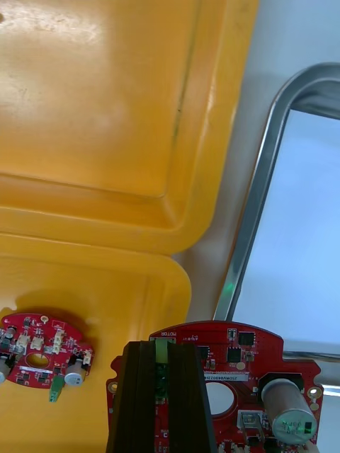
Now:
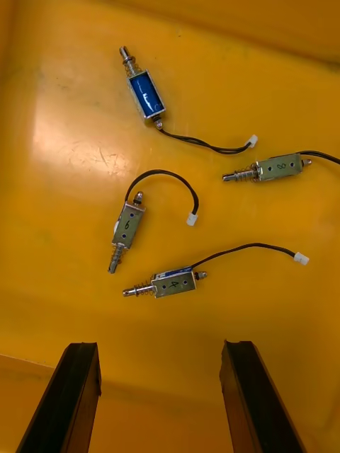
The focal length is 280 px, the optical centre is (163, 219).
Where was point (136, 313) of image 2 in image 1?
out of view
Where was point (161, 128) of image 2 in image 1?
out of view
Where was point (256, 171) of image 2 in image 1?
out of view
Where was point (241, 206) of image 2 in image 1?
out of view
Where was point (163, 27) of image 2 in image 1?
out of view
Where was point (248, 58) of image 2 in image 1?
out of view
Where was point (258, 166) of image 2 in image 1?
out of view
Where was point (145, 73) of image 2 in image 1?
out of view
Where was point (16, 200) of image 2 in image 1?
out of view
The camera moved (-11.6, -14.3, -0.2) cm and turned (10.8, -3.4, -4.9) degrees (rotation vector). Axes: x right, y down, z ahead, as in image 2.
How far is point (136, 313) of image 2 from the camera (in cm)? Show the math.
Same point in image 1: out of view, so can't triangulate
Depth by eye ~ 20.9 cm
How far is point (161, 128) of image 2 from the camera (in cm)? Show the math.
Same point in image 1: out of view, so can't triangulate
Depth by eye ~ 18.9 cm
